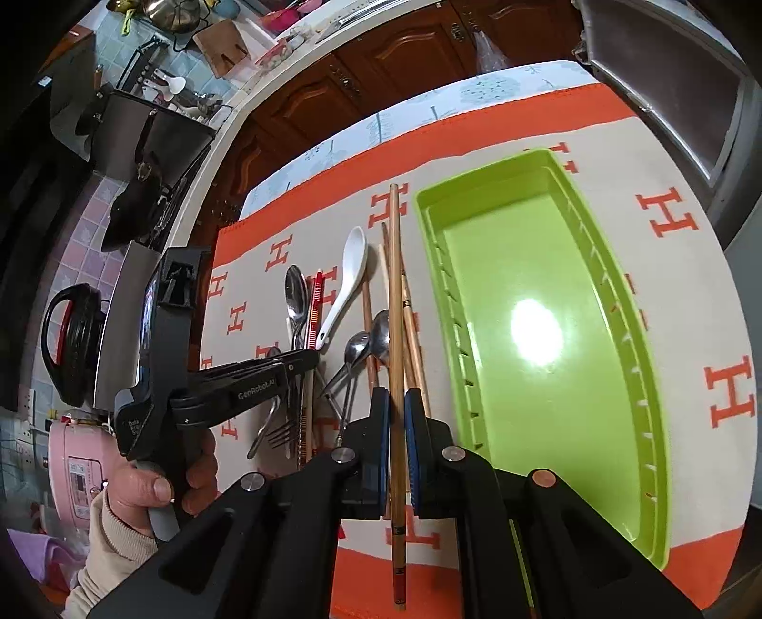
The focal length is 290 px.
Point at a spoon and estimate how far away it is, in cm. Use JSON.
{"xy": [297, 304], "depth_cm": 29.8}
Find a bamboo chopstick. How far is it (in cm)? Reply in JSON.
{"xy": [398, 456], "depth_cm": 11.7}
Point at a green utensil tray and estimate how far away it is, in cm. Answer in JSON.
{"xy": [554, 381], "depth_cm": 17.2}
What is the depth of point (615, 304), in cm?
14.4
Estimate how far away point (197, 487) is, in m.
0.145
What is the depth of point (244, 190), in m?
0.680
